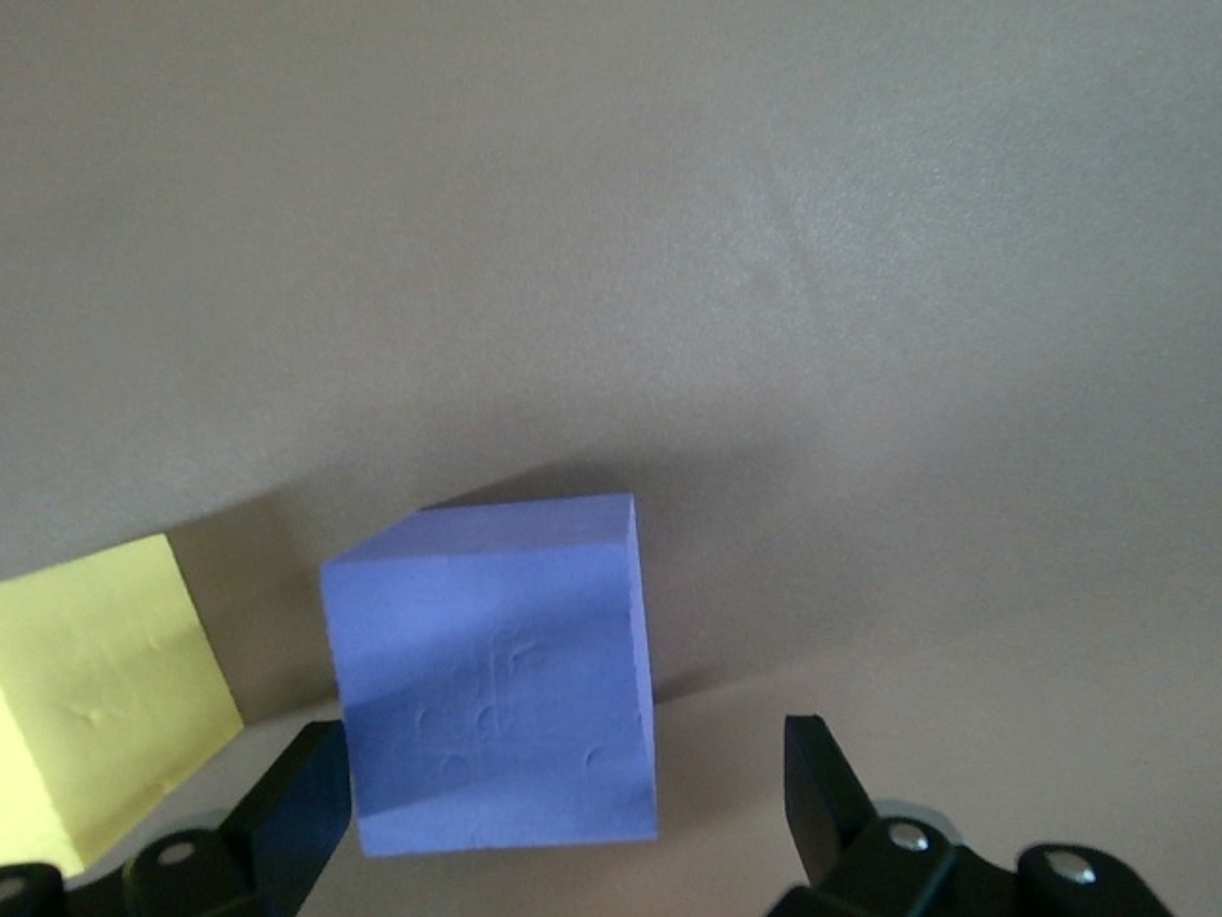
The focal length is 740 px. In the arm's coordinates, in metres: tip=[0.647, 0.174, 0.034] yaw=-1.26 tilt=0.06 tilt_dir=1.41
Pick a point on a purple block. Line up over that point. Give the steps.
Purple block: pixel (489, 648)
Spot straight below the gripper: (566, 731)
Error right in the picture ≈ -0.011 m
Error up in the picture ≈ 0.027 m
Picture right, in the arm's axes = (cos(yaw), sin(yaw)) = (cos(-1.26), sin(-1.26)) = (0.306, -0.952)
Picture up, in the arm's axes = (-sin(yaw), cos(yaw)) = (0.952, 0.306)
Move = error right × picture right + error up × picture up = -0.011 × (0.306, -0.952) + 0.027 × (0.952, 0.306) = (0.022, 0.019) m
Goal = tip + move = (0.647, 0.174) + (0.022, 0.019) = (0.669, 0.193) m
Distance to move = √(0.022² + 0.019²) = 0.029 m
Lined up before the move (within 0.02 m)? 0.029 ≥ 0.02, so no
